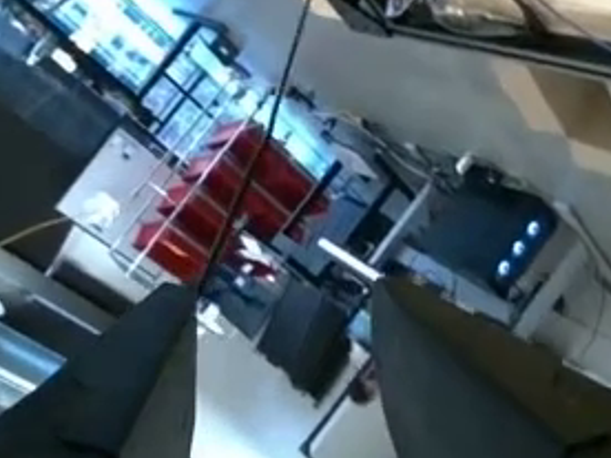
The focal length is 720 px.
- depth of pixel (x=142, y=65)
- Approximately 476 cm.
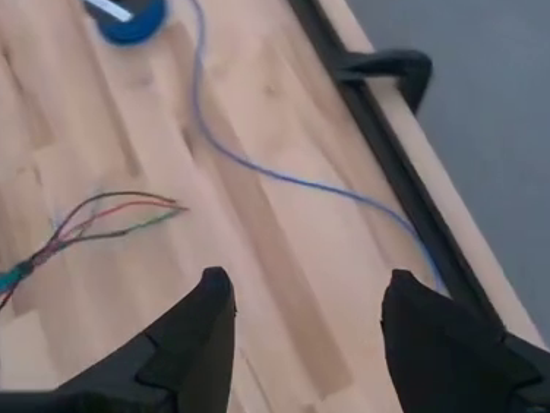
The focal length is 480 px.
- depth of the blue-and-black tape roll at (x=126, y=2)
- Approximately 41 cm.
